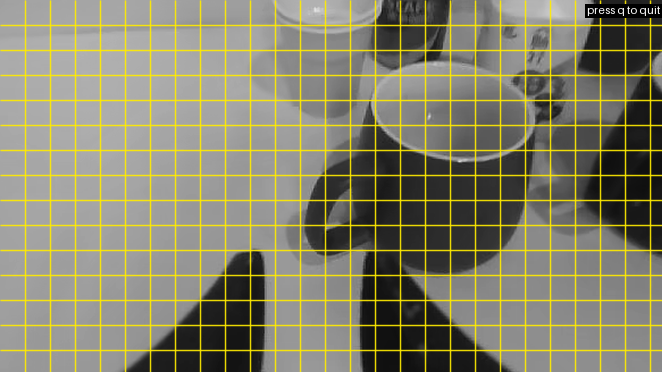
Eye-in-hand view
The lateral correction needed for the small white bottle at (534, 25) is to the right.
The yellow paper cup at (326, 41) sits 34 centimetres from the camera.
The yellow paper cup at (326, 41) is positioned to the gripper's right.
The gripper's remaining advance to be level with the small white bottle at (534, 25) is 22 centimetres.
